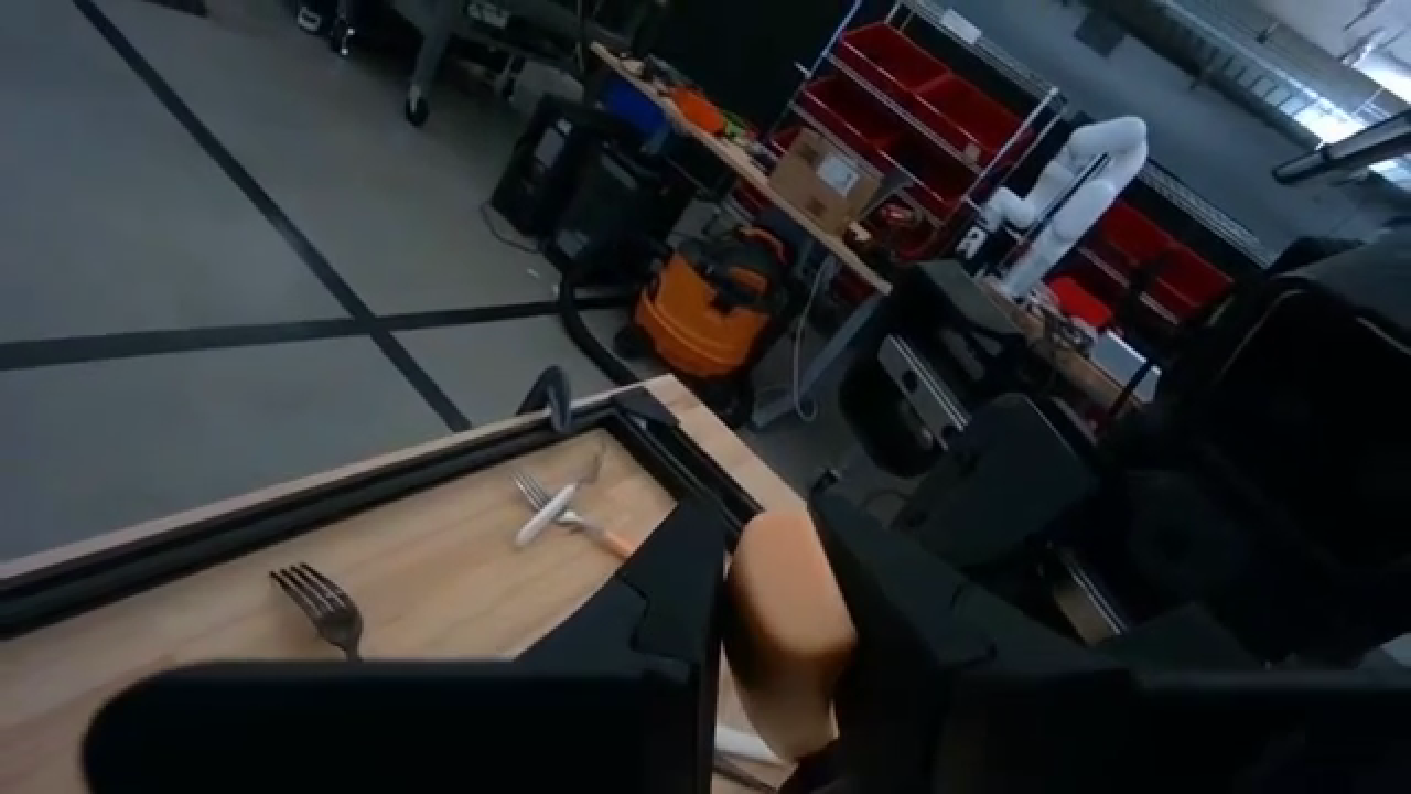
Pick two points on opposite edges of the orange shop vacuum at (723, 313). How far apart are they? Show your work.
True size ~ 53.9 cm
Opposite edges: (656, 275), (773, 341)
Apparent size = sqrt((773 - 656)**2 + (341 - 275)**2) = 134 px
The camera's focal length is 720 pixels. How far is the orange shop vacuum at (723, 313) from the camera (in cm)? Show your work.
Depth = focal length * true size / apparent size = 720 * 53.9 / 134 = 289.6 cm
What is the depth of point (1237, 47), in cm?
369.7
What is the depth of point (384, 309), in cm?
212.7
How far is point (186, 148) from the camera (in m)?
2.175
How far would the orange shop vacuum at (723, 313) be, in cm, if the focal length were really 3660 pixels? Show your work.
Depth = focal length * true size / apparent size = 3660 * 53.9 / 134 = 1472.2 cm
